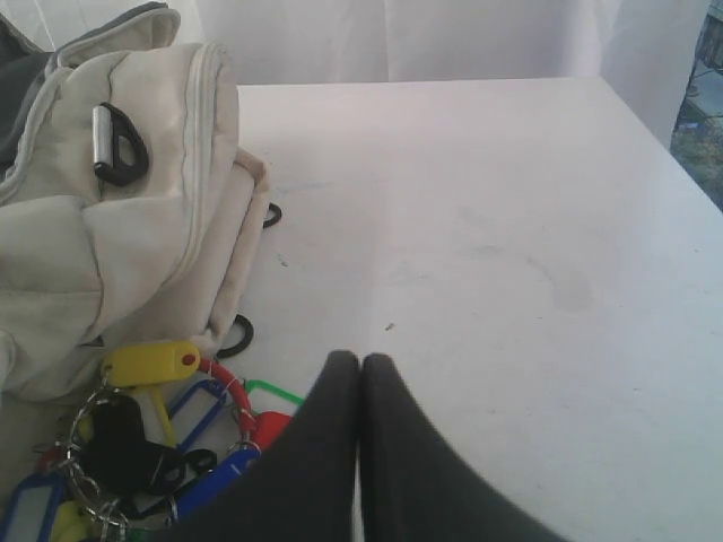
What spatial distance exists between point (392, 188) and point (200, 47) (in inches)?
8.22

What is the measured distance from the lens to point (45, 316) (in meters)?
0.21

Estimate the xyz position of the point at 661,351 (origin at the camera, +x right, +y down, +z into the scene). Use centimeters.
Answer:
(17.6, 6.1, 32.9)

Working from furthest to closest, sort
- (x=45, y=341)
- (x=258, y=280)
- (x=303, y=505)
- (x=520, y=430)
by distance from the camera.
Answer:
(x=258, y=280), (x=520, y=430), (x=45, y=341), (x=303, y=505)

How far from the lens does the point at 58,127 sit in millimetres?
291

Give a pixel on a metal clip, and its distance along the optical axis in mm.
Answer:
(116,140), 286 mm

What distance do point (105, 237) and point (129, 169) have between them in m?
0.07

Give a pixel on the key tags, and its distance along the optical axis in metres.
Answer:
[148,442], 0.272 metres

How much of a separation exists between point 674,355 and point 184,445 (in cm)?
27.9

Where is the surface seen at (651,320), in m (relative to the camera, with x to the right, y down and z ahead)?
(0.181, 0.045, 0.350)

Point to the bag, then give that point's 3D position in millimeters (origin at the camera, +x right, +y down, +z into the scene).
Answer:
(125,226), at (-99, -9, 238)

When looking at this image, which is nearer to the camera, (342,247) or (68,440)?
(68,440)

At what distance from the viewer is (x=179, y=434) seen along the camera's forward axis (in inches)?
11.77

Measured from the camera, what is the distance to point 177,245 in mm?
257

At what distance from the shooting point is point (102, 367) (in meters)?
0.28

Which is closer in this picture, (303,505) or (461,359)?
(303,505)

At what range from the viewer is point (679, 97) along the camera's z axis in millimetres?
764

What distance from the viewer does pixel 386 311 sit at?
1.203 ft

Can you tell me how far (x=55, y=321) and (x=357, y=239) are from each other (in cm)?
24.5

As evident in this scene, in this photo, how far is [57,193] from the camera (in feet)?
0.87
